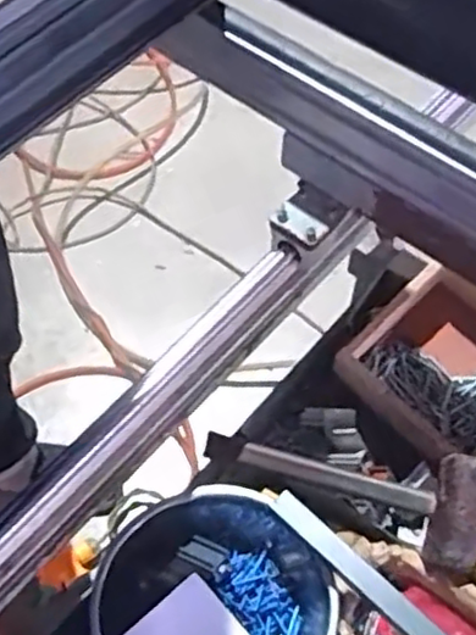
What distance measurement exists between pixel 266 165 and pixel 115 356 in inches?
25.05

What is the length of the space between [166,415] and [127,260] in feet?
3.64

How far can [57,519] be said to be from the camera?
60.3 cm

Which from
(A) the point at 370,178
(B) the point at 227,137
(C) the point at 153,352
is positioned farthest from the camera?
(B) the point at 227,137

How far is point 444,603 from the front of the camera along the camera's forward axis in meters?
0.69

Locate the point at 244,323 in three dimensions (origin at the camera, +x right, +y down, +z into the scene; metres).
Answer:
(0.006, 0.006, 0.708)

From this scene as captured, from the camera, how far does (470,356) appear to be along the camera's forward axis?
82.5cm

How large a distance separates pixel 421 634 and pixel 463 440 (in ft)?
0.77

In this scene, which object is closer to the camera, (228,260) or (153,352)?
(153,352)

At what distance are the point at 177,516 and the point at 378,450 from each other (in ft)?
0.75

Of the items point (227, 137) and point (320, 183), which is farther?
point (227, 137)

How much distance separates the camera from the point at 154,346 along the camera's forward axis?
5.166 ft

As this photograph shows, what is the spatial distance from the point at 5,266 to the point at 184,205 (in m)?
0.94

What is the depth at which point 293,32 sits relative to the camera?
2.272ft

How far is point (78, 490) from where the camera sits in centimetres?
61.5

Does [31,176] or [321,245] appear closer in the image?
[321,245]

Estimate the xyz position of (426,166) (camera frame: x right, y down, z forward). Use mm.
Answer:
(148, -117, 628)

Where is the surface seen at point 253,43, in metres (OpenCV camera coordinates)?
(0.013, -0.230, 0.691)

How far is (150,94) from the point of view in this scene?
2.05 meters

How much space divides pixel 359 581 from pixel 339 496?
0.12m

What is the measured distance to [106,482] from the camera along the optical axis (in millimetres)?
626

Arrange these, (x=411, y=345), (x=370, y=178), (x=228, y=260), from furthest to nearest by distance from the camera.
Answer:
(x=228, y=260), (x=411, y=345), (x=370, y=178)

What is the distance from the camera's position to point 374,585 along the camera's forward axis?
622 mm
